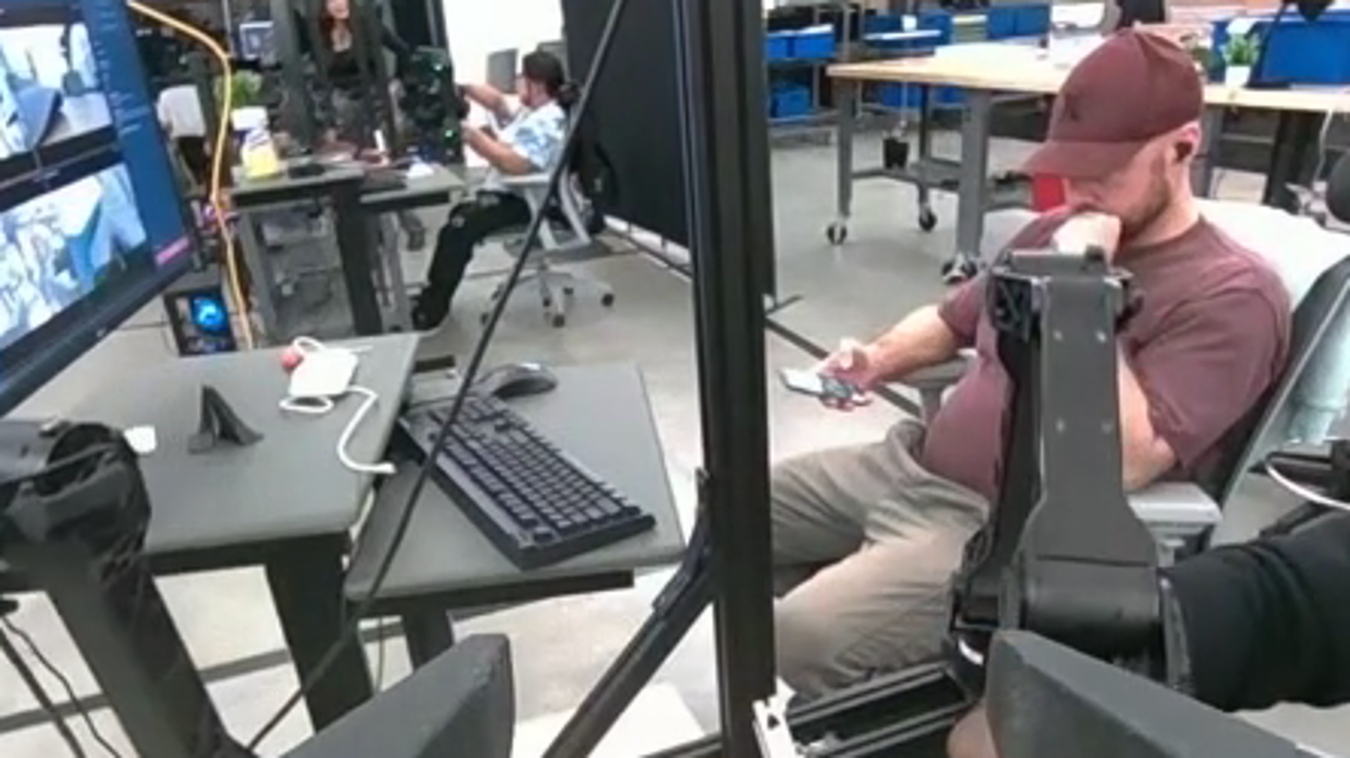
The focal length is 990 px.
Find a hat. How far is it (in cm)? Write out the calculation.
Pixel: (1130, 98)
Edge pixels: (1077, 65), (1133, 152)
Size in pixels = sqrt((1133 - 1077)^2 + (152 - 65)^2) = 103 px
Real size ≈ 13.8 cm
Depth = focal length * real size / size in pixels = 990 * 13.8 / 103 = 132.6 cm
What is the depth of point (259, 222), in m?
3.44
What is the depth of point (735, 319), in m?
0.59
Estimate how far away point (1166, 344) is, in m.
1.30
